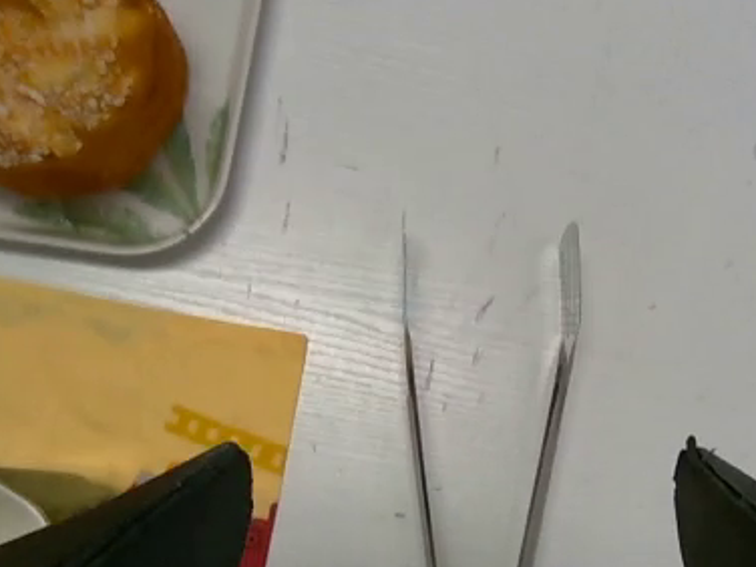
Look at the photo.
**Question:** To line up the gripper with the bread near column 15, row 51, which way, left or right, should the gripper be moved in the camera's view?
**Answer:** Left.

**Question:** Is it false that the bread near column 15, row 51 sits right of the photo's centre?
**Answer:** Yes.

